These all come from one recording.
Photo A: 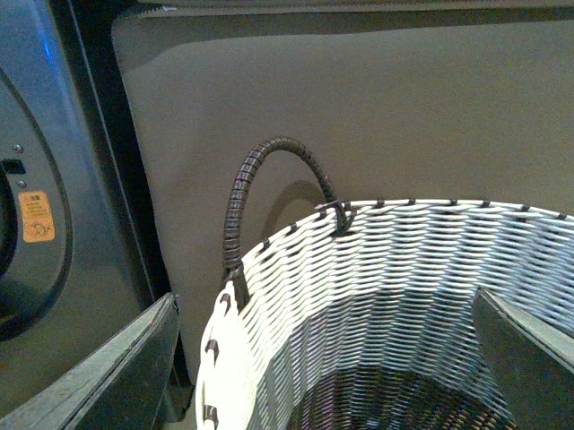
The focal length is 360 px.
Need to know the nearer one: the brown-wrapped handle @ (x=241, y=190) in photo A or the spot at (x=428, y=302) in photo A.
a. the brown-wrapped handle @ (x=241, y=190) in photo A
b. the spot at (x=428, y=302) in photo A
a.
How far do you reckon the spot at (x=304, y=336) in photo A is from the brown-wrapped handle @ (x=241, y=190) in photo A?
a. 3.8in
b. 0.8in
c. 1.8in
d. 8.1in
d.
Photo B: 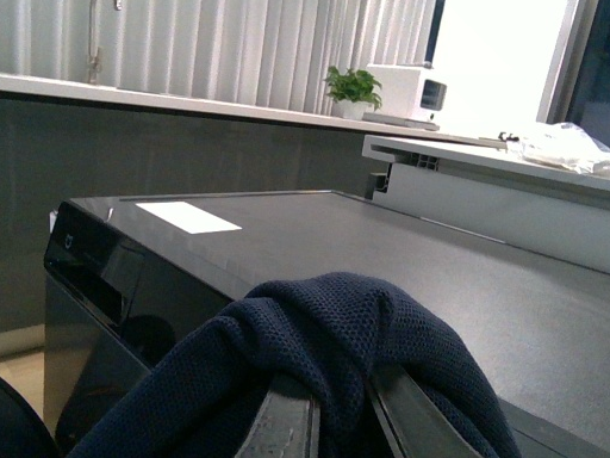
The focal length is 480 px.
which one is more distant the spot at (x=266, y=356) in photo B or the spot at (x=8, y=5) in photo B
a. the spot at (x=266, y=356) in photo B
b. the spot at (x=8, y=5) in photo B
b.
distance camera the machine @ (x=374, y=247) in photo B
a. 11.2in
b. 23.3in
b.
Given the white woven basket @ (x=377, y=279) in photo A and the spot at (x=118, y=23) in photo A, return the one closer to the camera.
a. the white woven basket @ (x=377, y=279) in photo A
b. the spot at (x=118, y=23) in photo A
b.
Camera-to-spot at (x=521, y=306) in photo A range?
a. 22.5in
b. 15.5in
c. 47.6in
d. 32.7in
b.
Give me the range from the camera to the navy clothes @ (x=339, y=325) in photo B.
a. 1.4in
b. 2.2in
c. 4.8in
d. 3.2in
d.
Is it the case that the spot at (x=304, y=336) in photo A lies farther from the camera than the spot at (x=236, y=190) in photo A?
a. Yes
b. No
a.
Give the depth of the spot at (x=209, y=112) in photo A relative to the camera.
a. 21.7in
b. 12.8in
b.
